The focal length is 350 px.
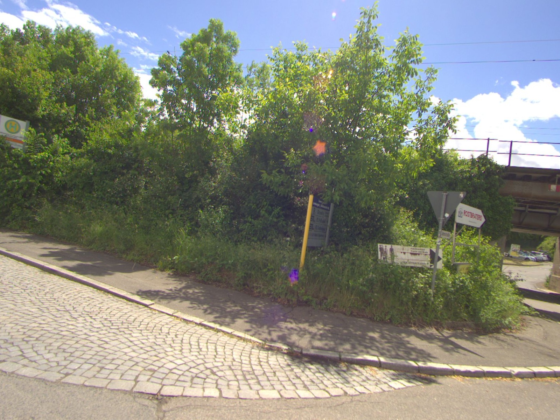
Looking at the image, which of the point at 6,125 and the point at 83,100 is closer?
the point at 6,125

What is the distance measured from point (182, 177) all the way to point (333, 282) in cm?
662

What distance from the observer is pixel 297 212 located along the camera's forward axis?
9349 mm

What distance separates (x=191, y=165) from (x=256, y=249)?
4.71 m

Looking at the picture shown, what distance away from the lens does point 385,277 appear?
7.06m

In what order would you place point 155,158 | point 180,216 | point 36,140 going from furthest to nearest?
1. point 36,140
2. point 155,158
3. point 180,216

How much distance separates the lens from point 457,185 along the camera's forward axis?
44.8 feet

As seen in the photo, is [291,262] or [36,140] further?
[36,140]

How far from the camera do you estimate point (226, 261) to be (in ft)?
24.8

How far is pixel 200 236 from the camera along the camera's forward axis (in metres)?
8.97

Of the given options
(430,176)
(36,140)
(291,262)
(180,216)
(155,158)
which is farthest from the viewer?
(430,176)

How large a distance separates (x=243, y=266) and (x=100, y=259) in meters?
3.56

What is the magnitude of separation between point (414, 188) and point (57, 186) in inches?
503

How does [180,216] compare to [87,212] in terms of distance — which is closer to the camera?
[180,216]

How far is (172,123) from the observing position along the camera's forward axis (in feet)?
35.8

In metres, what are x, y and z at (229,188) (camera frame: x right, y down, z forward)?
(-1.52, -0.61, 10.46)

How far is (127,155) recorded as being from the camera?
11613 mm

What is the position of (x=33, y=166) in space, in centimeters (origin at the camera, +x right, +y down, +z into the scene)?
(-804, -137, 1166)

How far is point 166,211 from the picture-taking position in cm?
1085

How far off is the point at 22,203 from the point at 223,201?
6490mm

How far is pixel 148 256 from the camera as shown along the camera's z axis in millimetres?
8736

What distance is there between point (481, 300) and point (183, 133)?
10.4 m

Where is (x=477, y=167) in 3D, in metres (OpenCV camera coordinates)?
(8.25, -1.71, 14.12)
